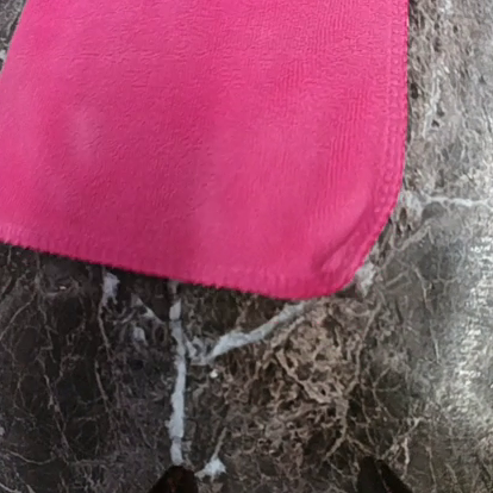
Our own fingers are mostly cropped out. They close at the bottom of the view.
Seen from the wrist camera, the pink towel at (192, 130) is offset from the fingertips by 2.6 centimeters left.
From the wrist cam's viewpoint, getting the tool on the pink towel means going up.
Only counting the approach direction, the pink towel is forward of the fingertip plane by 6.1 centimeters.
